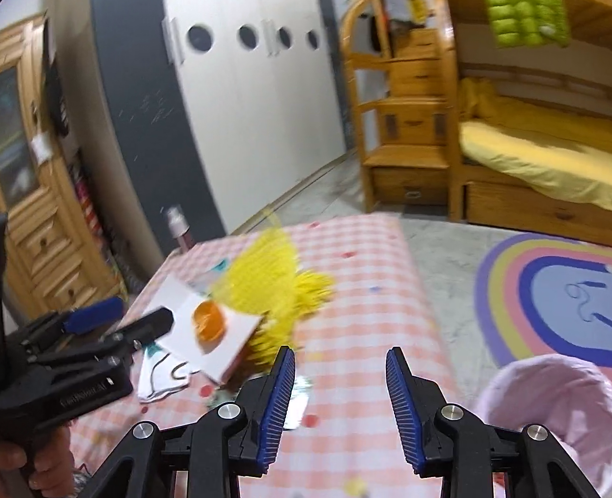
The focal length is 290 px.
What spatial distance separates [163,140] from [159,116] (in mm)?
111

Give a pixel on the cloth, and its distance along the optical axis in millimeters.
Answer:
[364,446], 179 millimeters

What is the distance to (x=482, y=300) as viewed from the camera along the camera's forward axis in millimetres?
802

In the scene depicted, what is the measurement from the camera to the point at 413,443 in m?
0.060

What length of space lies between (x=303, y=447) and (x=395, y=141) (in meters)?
1.615

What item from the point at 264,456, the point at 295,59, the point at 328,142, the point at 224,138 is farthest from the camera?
the point at 328,142

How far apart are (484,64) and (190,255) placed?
2555 mm

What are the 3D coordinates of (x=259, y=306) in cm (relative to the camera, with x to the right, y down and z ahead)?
(-5.0, 6.0, 30.3)

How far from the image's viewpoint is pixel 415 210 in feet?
4.664

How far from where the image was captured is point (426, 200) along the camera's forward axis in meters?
1.395

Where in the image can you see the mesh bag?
(264,283)

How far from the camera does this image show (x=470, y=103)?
1519 millimetres

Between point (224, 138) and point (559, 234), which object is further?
point (224, 138)

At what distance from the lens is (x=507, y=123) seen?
59.21 inches

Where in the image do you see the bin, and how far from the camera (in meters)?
[560, 412], 0.297 meters

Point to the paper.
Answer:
(235, 336)

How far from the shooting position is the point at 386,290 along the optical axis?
13.07 inches

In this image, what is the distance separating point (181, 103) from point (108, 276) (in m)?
0.823

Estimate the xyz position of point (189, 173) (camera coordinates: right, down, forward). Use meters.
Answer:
(-0.542, -0.355, 1.257)

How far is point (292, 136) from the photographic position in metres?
1.882

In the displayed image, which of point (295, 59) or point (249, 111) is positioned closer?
point (249, 111)
